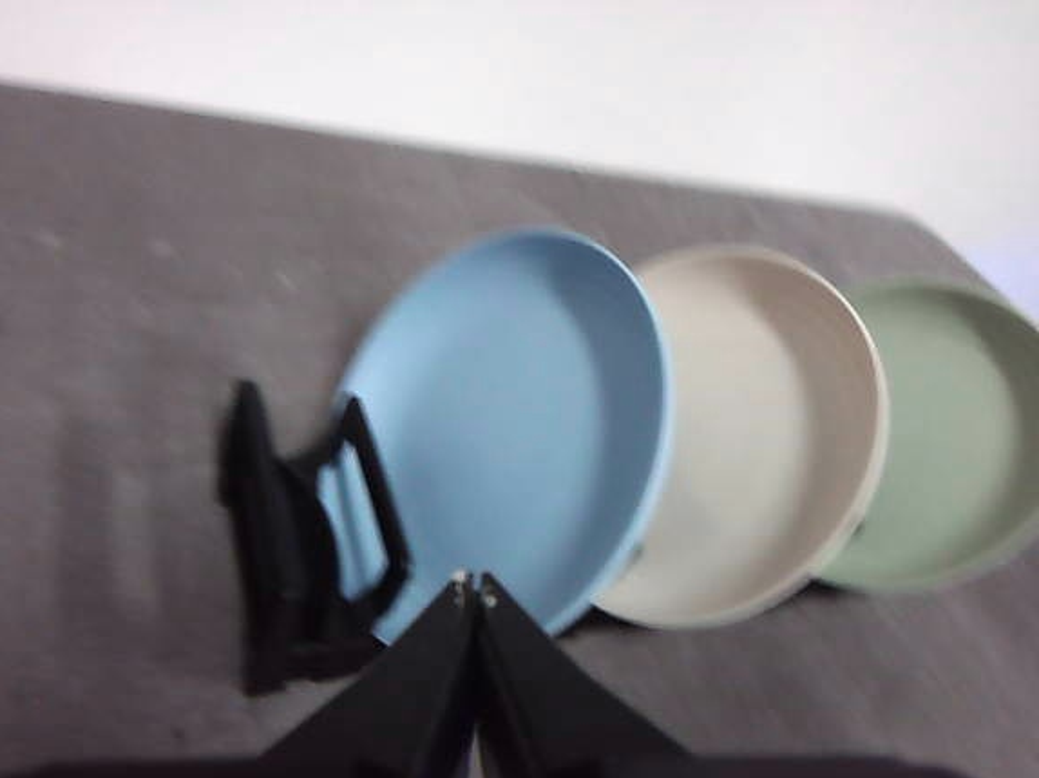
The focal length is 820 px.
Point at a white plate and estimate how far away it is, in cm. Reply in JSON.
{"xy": [782, 407], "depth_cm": 41.3}
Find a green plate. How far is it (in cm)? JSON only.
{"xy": [953, 511], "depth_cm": 47.4}
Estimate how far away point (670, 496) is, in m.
0.438
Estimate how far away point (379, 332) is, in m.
0.436
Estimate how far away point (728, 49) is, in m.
0.833
